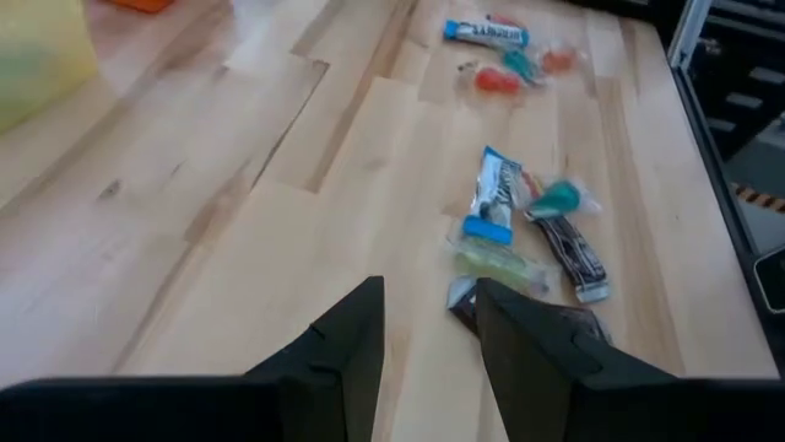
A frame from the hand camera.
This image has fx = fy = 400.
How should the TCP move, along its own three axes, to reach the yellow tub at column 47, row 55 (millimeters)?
Go 260 mm left, 73 mm up and 208 mm forward.
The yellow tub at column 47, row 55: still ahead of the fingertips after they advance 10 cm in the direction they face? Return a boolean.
True
